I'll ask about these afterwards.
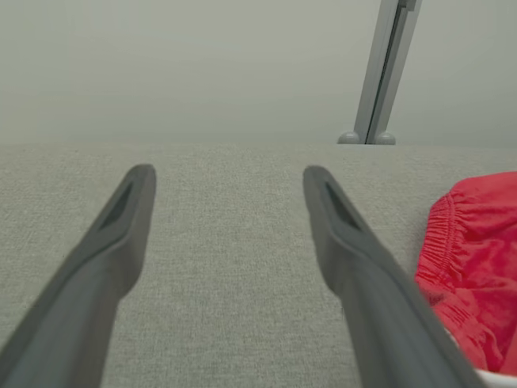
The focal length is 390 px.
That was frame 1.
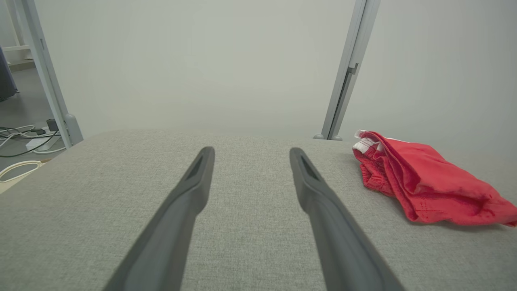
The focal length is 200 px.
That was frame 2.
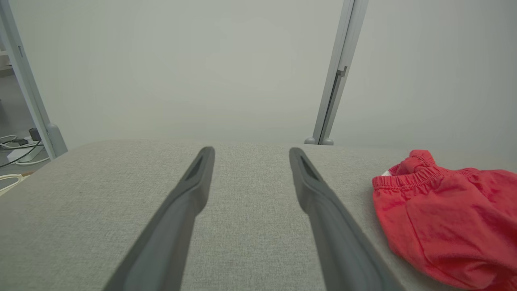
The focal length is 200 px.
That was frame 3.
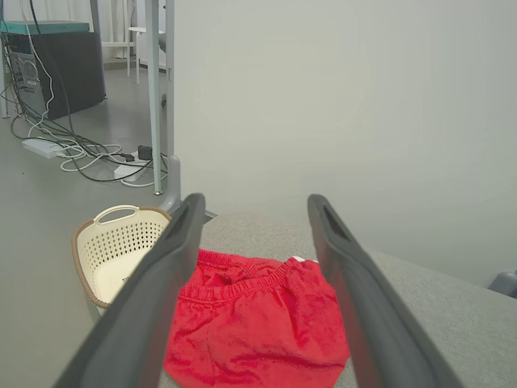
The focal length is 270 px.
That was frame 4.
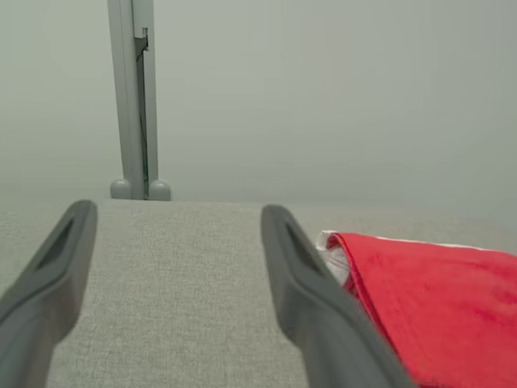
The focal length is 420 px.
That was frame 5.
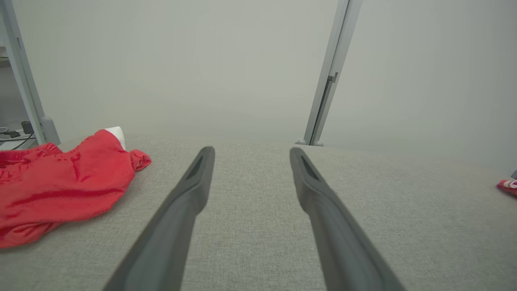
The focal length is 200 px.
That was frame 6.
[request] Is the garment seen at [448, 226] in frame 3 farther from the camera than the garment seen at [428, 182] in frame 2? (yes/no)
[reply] No
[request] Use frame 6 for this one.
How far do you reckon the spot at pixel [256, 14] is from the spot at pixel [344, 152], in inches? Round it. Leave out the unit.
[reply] 18
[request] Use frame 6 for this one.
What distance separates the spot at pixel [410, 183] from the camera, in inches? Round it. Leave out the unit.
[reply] 14
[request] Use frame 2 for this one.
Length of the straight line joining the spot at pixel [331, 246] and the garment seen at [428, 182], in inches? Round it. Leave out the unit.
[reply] 10
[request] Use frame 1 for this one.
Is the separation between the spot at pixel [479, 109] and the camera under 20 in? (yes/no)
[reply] No
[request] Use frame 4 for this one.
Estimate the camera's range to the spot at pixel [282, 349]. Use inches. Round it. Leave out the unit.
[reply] 10
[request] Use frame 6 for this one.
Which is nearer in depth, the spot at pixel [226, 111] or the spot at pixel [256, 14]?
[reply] spot at pixel [256, 14]
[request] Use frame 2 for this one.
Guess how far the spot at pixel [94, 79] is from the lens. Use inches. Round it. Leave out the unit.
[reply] 26
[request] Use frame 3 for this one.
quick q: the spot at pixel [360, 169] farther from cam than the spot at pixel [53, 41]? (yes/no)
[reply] No
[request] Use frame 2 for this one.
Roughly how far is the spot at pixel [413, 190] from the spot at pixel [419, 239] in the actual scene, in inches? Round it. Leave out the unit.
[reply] 2
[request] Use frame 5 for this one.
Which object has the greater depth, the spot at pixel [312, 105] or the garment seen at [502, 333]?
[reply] spot at pixel [312, 105]
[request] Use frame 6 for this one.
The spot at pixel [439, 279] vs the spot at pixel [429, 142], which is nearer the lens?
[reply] spot at pixel [439, 279]
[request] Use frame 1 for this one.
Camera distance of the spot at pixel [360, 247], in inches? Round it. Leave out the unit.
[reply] 3
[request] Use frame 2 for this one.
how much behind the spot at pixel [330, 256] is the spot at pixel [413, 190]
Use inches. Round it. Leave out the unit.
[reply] 7
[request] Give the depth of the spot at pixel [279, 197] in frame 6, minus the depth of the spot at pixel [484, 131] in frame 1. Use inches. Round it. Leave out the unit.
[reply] -19
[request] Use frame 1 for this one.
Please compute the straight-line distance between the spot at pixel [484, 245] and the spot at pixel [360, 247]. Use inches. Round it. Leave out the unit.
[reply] 9
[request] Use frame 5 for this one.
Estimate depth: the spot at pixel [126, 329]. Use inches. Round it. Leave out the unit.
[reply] 11
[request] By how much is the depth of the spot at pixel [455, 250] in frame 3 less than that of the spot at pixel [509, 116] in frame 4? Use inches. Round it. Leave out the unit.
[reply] 13
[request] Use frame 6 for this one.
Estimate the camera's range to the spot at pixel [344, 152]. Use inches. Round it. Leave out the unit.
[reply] 18
